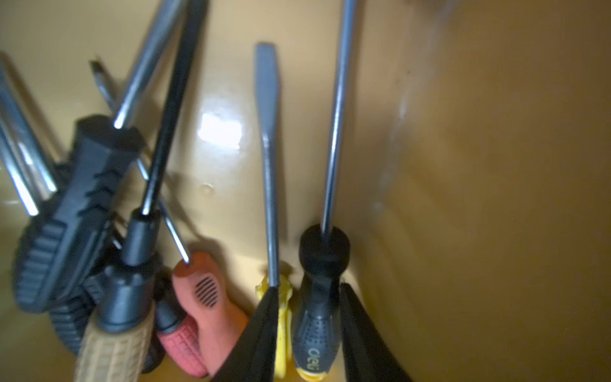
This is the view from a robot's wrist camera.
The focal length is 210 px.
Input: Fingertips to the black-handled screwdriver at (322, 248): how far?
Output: About 27 millimeters.
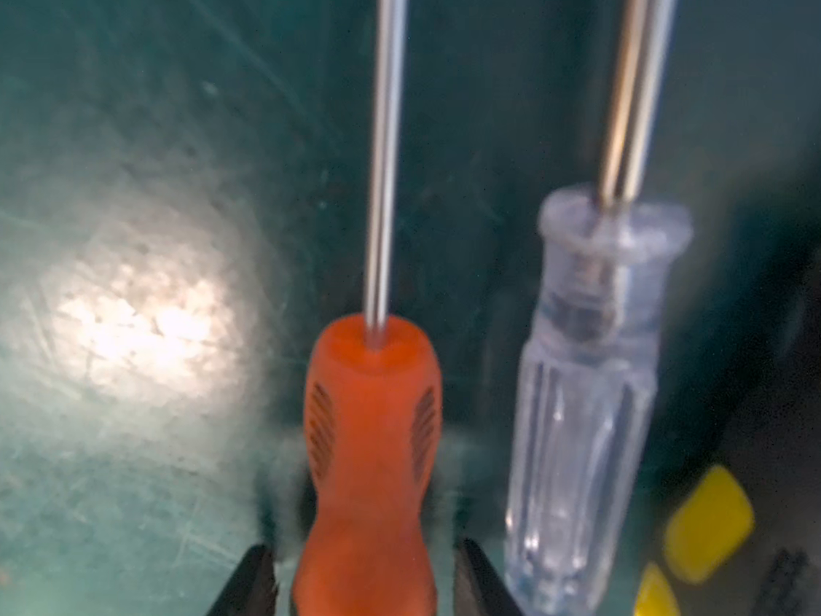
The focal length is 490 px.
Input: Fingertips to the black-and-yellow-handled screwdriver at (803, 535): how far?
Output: About 71 millimeters.
